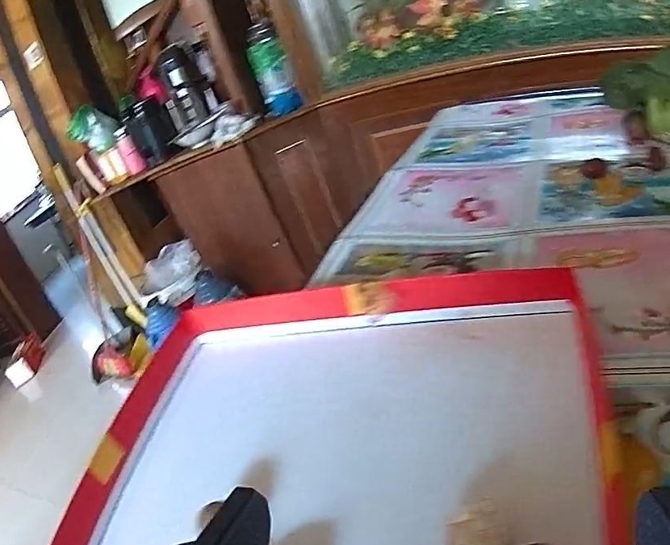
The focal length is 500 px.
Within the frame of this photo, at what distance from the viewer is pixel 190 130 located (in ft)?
4.998

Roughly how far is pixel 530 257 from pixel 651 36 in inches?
45.60

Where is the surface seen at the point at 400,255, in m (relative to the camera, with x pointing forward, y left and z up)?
(0.379, -0.050, 0.013)

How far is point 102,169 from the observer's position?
5.894 feet

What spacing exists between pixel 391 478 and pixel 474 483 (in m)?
0.037

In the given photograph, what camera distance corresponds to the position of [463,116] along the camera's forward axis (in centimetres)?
65.5

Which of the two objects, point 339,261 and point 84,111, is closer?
point 339,261

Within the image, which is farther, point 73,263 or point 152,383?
point 73,263

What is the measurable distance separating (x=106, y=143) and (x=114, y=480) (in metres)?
1.752

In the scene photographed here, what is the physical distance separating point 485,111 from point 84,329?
292.7cm

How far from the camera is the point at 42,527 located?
1.476 meters

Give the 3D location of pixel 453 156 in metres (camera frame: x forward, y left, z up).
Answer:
(0.529, -0.125, 0.131)

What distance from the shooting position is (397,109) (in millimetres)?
1393

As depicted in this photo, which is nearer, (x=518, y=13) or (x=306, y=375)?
(x=306, y=375)

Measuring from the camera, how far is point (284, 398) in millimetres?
273

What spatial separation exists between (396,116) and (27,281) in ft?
9.833

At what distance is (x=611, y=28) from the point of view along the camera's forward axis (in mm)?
1082

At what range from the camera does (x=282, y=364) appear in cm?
30.0

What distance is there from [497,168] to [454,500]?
14.57 inches

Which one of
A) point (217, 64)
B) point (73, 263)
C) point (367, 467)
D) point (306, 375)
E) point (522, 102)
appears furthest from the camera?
point (73, 263)

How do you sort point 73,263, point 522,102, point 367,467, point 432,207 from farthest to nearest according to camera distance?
point 73,263, point 522,102, point 432,207, point 367,467

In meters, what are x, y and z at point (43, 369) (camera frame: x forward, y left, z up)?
(2.702, 1.872, -0.495)

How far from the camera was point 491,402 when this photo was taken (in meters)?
0.221
